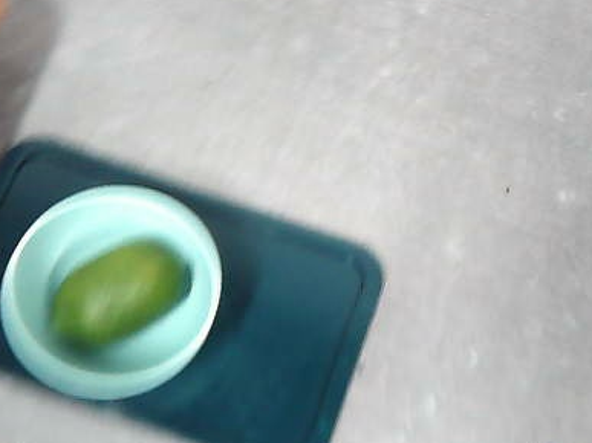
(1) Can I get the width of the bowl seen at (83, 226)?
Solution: 4.8 in.
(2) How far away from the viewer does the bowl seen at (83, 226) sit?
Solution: 16.1 in.
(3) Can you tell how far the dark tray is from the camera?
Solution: 17.3 in.
